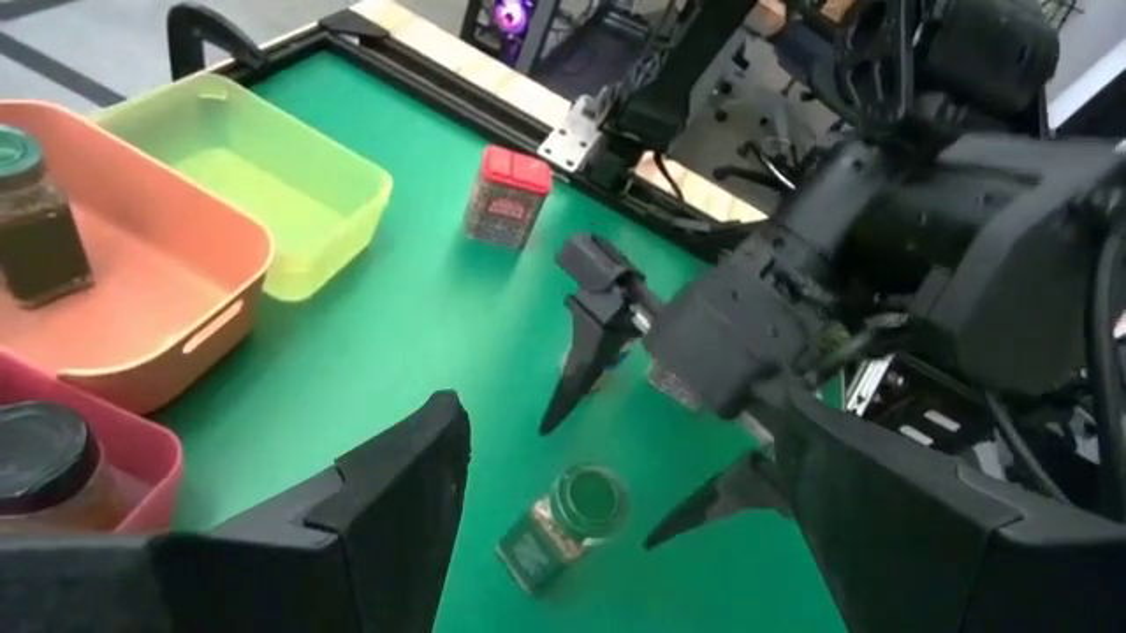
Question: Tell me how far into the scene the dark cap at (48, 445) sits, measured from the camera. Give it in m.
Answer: About 0.236m.

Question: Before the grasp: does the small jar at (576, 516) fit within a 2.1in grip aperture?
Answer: Yes.

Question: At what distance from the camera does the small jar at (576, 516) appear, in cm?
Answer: Somewhere near 31.0cm.

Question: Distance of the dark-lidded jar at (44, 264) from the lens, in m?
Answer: About 0.354m from the camera.

